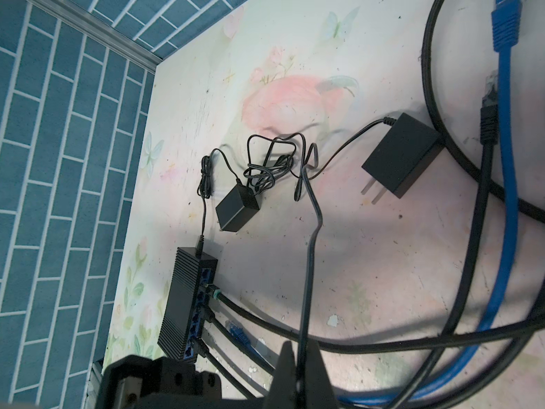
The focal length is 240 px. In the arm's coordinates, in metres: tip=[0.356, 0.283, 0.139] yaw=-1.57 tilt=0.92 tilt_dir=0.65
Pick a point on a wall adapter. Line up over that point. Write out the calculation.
Wall adapter: at (409, 146)
Spot straight below the gripper: (391, 313)
Offset right in the image ≈ 0.032 m
Offset up in the image ≈ 0.114 m
Image right, in the arm's axes = (cos(yaw), sin(yaw)) = (cos(-1.57), sin(-1.57)) = (0.001, -1.000)
Image up, in the arm's axes = (-sin(yaw), cos(yaw)) = (1.000, 0.001)
Move = offset right × image right + offset up × image up = 0.032 × (0.001, -1.000) + 0.114 × (1.000, 0.001) = (0.114, -0.032) m
New position = tip + move = (0.356, 0.283) + (0.114, -0.032) = (0.470, 0.251) m
Length of the move = √(0.114² + (-0.032)²) = 0.118 m
Lined up to begin with (within 0.02 m)? 0.118 ≥ 0.02, so no
